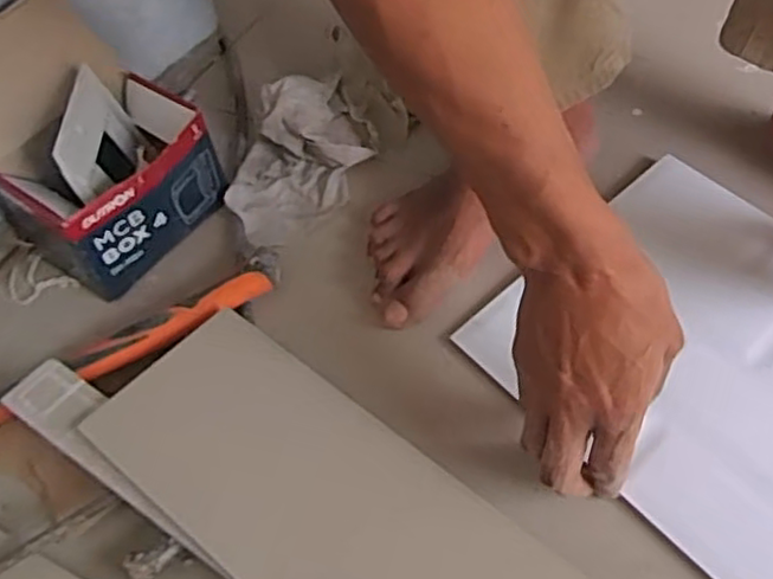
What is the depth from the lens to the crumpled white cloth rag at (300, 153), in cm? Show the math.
Opposite edges: (225, 206), (353, 106)
Real size across the view ≈ 13.8 cm
Size in the image = √((353 − 225)² + (206 − 106)²) = 162 px
Focal length ≈ 780 px
Depth = focal length × real size ÷ size in the image = 780 × 13.8 ÷ 162 = 66.4 cm
